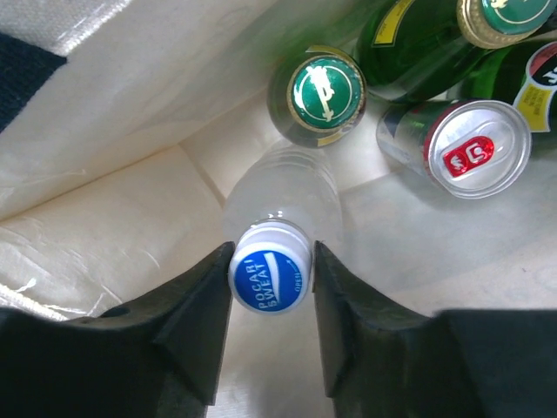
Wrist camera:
Could you check which is nearer to the camera, the dark bottle at [419, 47] or the blue cap?
1: the blue cap
2: the dark bottle
=> 1
How wide is the blue cap where the fingers would close on it?
1: 5.5 in
2: 1.9 in
3: 1.1 in
4: 3.3 in
=> 3
Determine the distance from the blue cap at [270, 269] to the dark bottle at [419, 47].
1: 5.2 in
2: 8.8 in
3: 3.1 in
4: 1.9 in
=> 1
